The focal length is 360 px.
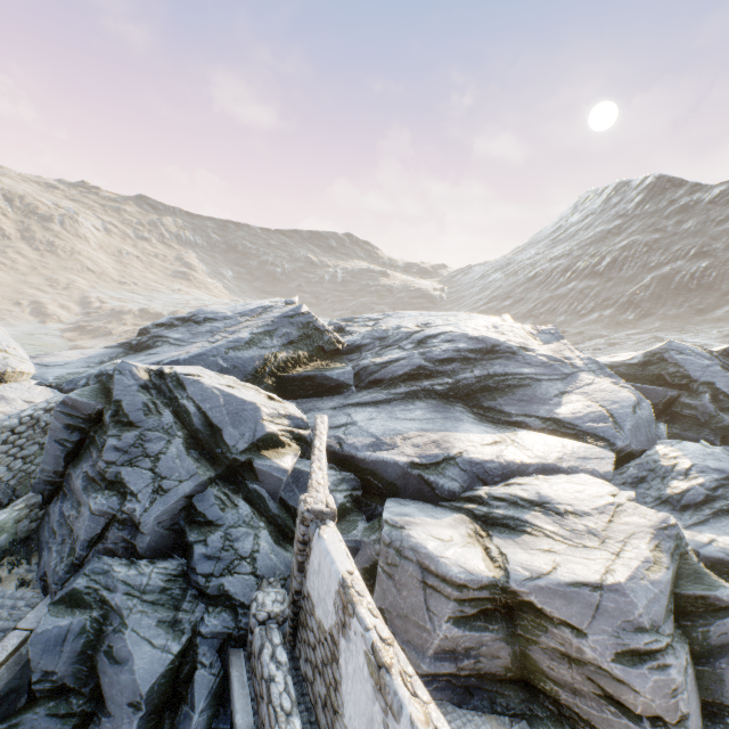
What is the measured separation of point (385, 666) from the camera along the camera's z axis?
4613mm

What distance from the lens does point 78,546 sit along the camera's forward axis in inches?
320

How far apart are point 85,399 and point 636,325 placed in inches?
3310

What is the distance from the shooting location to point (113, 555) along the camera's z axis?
26.2 feet

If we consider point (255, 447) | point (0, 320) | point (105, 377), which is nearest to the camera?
point (255, 447)

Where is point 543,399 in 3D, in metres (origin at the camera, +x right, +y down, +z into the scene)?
(7.68, 1.49, 15.61)

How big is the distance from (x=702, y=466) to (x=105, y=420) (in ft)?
64.3

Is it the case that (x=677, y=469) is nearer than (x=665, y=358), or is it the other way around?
(x=677, y=469)

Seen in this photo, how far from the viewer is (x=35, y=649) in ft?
22.0

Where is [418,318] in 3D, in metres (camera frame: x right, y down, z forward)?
(3.30, -2.81, 22.22)

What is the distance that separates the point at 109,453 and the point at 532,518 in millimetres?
10273

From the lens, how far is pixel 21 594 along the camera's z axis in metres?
8.13

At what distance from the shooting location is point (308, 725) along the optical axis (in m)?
6.41

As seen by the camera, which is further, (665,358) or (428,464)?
(665,358)

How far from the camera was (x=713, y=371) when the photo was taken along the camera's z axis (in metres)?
18.2

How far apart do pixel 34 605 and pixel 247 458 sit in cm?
521

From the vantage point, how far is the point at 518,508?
936cm

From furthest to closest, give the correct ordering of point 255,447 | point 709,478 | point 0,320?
point 0,320 > point 709,478 > point 255,447

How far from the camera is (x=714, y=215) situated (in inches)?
3086

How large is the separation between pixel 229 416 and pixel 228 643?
204 inches

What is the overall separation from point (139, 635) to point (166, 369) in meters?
6.39

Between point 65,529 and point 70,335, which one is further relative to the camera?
point 70,335

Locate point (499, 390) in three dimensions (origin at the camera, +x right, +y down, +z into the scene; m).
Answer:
(6.02, 1.14, 16.27)
